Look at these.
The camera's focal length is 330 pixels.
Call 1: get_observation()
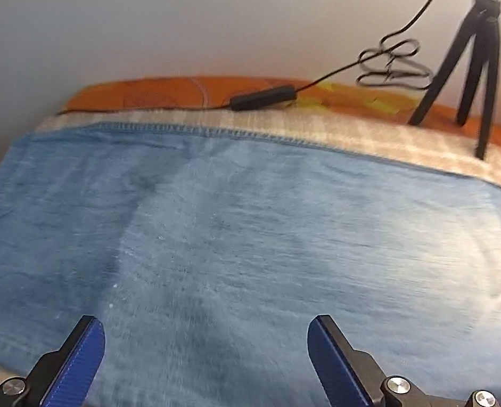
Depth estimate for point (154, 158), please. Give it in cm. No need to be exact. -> 26 centimeters.
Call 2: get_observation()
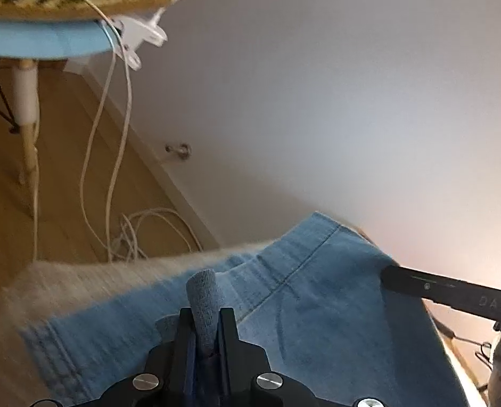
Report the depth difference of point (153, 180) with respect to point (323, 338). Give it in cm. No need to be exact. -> 82 centimeters.
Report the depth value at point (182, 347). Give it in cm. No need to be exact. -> 9 centimeters.
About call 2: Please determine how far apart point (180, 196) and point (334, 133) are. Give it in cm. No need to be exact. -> 49 centimeters.
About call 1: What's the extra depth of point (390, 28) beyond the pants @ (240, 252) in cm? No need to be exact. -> 9 centimeters.
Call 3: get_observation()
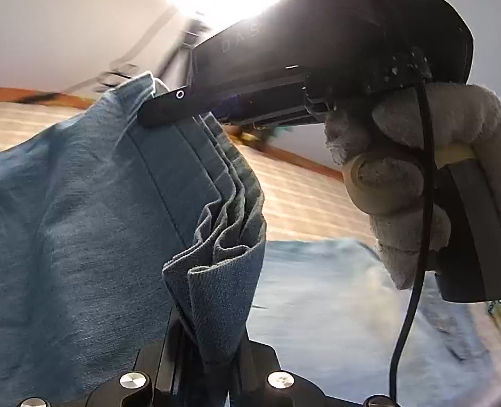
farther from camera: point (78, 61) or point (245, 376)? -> Point (78, 61).
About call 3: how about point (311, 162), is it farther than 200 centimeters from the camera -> No.
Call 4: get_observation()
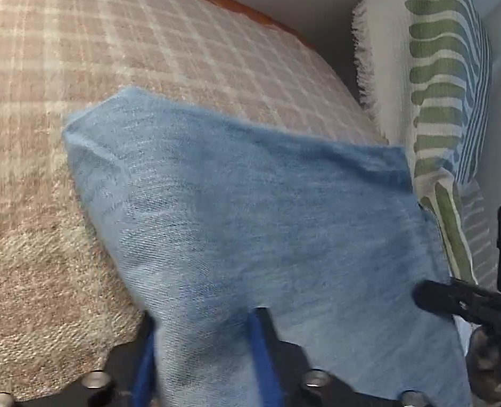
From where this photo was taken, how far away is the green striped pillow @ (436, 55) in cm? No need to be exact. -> 47 centimeters.
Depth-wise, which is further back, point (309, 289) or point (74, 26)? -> Point (74, 26).
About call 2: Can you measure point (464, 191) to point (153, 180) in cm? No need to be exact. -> 87 centimeters.
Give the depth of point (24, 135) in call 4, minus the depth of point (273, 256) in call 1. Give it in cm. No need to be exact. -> -6 centimeters.
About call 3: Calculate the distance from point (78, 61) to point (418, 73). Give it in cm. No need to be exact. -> 57 centimeters.
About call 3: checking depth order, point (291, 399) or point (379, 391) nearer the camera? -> Point (291, 399).
